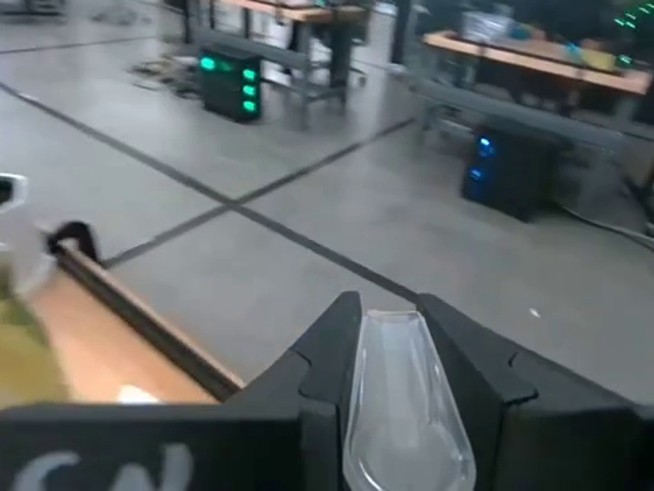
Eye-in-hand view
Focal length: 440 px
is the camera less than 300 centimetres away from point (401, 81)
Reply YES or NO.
NO

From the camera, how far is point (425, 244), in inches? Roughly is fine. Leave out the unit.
90

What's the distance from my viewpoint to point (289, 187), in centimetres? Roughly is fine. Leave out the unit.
265

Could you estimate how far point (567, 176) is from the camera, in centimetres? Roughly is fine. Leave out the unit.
272

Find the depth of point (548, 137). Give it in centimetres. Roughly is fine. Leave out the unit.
239

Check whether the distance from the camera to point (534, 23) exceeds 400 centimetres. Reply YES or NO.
NO

